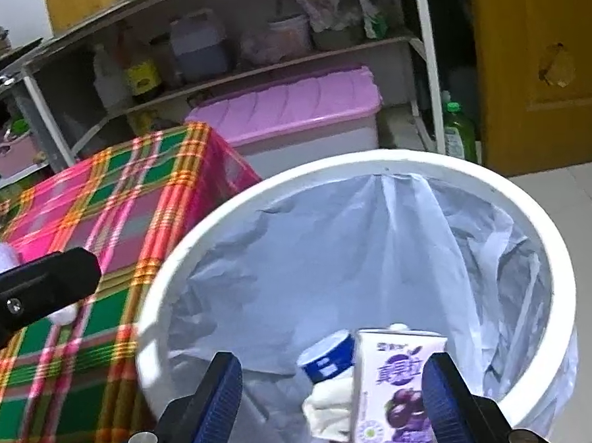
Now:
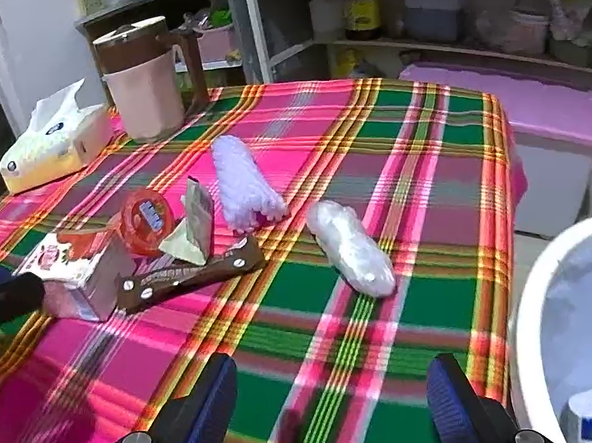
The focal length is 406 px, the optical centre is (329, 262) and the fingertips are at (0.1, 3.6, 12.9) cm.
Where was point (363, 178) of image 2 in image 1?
[81, 240]
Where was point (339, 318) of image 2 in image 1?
[51, 348]
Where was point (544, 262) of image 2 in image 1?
[174, 254]
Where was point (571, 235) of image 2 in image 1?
[209, 220]
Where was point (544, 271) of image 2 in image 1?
[172, 261]
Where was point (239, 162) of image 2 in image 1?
out of view
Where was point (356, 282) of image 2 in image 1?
[53, 319]
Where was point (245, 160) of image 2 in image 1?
[6, 259]
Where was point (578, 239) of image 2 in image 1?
[215, 220]
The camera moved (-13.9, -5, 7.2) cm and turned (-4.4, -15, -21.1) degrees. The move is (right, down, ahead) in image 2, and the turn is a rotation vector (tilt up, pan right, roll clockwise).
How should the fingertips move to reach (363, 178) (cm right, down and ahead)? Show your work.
Match in image 1: (81, 240)
Lens distortion: too large to triangulate
Depth by eye ≈ 29.7 cm
Right of the camera = (x - centre x) × depth / focal length = (363 - 329) × 29.7 / 406 = 2.5 cm
Down from the camera = (y - centre y) × depth / focal length = (178 - 262) × 29.7 / 406 = -6.1 cm
Offset = (right, down, depth) - fingertips = (2.5, -6.1, 29.7) - (0.1, 3.6, 12.9) = (2.4, -9.7, 16.8) cm
Between the fingers? no
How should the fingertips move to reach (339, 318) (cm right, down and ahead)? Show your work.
Match in image 1: (51, 348)
Lens distortion: too large to triangulate
Depth by eye ≈ 20.6 cm
Right of the camera = (x - centre x) × depth / focal length = (339 - 329) × 20.6 / 406 = 0.5 cm
Down from the camera = (y - centre y) × depth / focal length = (318 - 262) × 20.6 / 406 = 2.8 cm
Offset = (right, down, depth) - fingertips = (0.5, 2.8, 20.6) - (0.1, 3.6, 12.9) = (0.4, -0.8, 7.7) cm
Between the fingers? no
